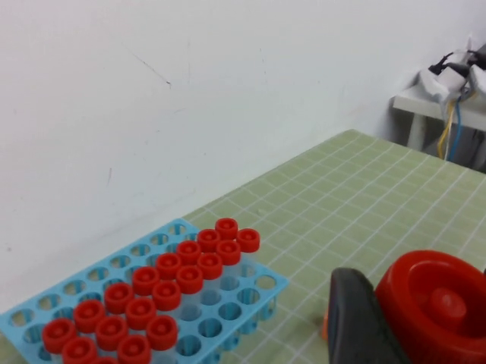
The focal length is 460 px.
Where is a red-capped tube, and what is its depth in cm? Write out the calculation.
Position in the image: (168, 263)
Edges: (156, 266), (181, 266)
Size in the image = 181 - 156 = 25 px
Actual size ≈ 2.6 cm
Depth = focal length * actual size / size in the image = 460 * 2.6 / 25 = 47.8 cm
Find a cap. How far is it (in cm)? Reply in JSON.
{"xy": [59, 330], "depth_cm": 45.0}
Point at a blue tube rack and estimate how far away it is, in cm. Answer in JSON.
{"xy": [213, 333], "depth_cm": 50.3}
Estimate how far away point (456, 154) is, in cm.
123.0
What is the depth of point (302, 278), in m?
0.626
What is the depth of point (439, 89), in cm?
116.2
